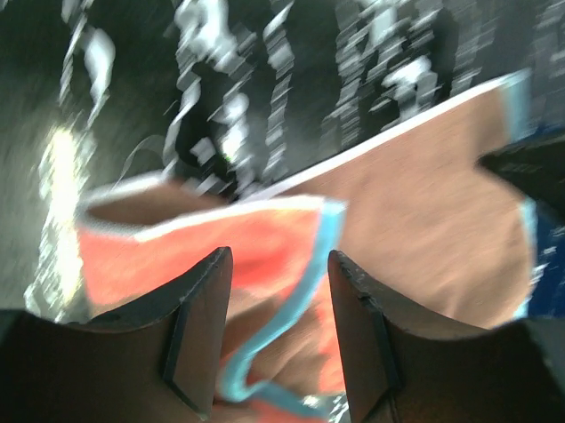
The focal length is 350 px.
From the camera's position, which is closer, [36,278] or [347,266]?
[347,266]

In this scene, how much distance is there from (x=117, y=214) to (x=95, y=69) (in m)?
0.074

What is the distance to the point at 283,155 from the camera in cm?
21.1

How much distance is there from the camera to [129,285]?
177 mm

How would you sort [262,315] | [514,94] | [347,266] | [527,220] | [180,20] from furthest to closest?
[527,220] → [514,94] → [262,315] → [180,20] → [347,266]

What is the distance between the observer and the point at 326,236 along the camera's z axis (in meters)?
0.212

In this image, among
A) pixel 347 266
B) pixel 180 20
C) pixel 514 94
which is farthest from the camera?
pixel 514 94

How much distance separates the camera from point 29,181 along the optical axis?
172 mm

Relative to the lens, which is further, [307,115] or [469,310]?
[469,310]

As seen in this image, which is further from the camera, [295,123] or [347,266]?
[295,123]

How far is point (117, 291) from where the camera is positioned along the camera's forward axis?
17.7cm

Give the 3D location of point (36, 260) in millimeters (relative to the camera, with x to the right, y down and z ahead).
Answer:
(-132, 26, 184)

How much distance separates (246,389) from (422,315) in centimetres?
16.2

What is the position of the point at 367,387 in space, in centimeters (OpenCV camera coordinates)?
(2.0, 4.1, 7.9)

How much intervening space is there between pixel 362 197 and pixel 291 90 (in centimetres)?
8.5

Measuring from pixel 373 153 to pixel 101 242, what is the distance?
16.8cm

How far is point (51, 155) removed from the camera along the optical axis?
0.564 feet

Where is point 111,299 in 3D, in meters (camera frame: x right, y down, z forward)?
(-0.089, 0.046, 0.179)

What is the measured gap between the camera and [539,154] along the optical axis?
0.690ft

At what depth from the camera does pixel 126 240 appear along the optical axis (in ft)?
0.552

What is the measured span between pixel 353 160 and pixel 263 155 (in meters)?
0.060

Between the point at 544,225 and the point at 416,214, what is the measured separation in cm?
14.9

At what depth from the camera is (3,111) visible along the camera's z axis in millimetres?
161
